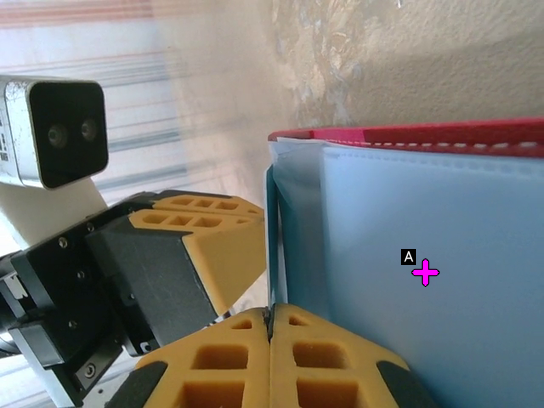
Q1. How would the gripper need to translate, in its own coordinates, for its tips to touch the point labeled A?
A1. 29 mm right / 32 mm up / 18 mm back.

